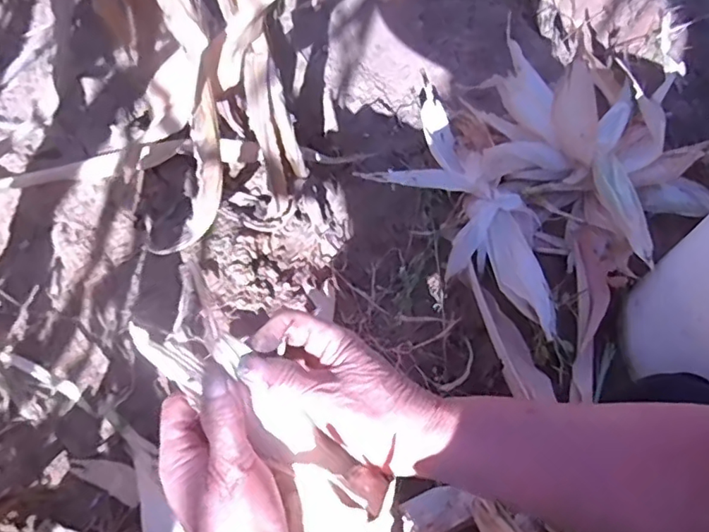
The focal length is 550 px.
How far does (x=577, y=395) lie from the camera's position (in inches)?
28.13

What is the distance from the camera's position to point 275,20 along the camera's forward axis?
43.73 inches

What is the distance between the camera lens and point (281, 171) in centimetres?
78.6

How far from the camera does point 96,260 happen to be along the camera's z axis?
967mm

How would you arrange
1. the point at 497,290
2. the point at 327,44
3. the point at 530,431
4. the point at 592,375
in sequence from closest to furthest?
the point at 530,431, the point at 592,375, the point at 497,290, the point at 327,44

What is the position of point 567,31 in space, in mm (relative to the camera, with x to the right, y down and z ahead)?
(494, -545, 1194)

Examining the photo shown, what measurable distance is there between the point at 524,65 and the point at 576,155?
17.7 centimetres

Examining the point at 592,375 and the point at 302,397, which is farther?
the point at 592,375

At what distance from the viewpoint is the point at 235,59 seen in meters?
0.62

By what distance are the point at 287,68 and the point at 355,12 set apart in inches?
8.67

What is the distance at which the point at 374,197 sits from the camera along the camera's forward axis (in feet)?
3.26

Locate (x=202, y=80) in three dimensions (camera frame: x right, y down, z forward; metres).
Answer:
(-0.152, -0.192, 0.592)

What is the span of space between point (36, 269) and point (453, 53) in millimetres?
873

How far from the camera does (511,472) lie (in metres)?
0.32

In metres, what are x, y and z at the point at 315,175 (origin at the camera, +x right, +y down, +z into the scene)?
(-0.065, -0.167, 1.024)

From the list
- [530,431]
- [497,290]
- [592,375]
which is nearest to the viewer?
[530,431]

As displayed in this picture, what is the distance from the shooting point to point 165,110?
0.70 meters

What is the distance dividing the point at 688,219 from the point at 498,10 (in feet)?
1.97

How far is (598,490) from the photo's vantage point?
0.31 metres

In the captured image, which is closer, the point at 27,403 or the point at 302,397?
the point at 302,397

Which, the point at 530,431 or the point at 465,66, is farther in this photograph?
the point at 465,66

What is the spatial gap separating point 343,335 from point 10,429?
29.56 inches

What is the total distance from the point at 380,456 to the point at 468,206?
589 mm
